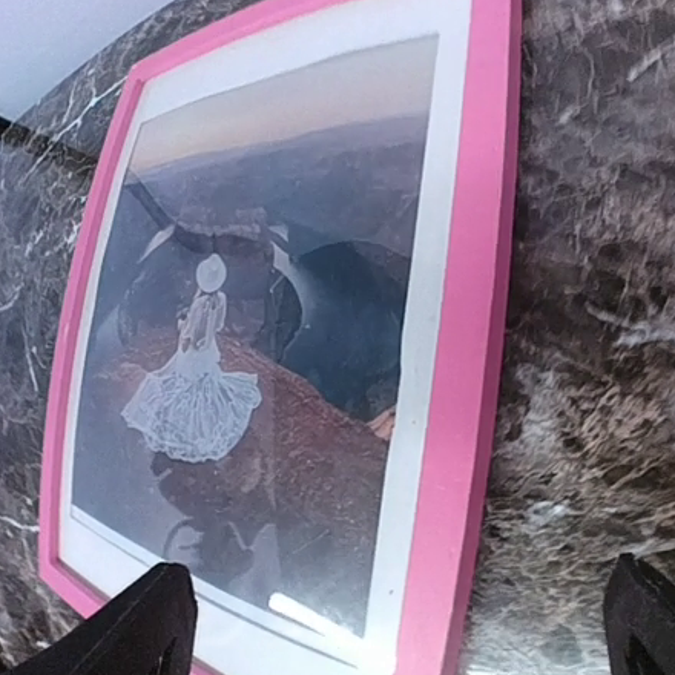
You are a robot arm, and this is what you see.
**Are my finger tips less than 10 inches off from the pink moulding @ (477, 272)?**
Yes

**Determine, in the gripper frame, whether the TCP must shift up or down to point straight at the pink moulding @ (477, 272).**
Up

